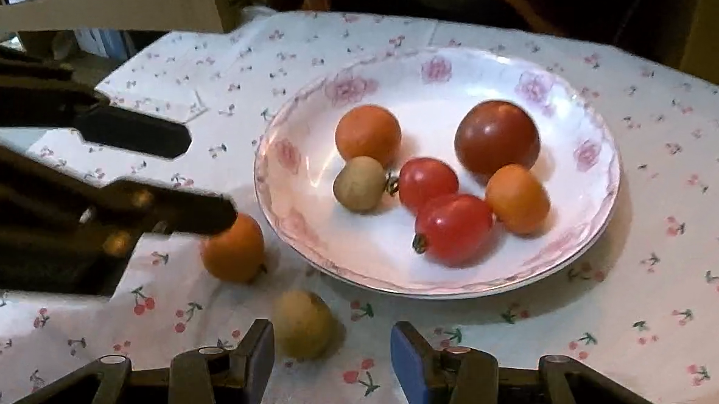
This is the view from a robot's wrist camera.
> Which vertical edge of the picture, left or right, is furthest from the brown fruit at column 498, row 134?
Left.
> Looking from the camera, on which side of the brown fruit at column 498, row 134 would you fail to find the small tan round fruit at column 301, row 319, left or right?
Right.
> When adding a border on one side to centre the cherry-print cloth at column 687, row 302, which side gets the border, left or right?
Right.
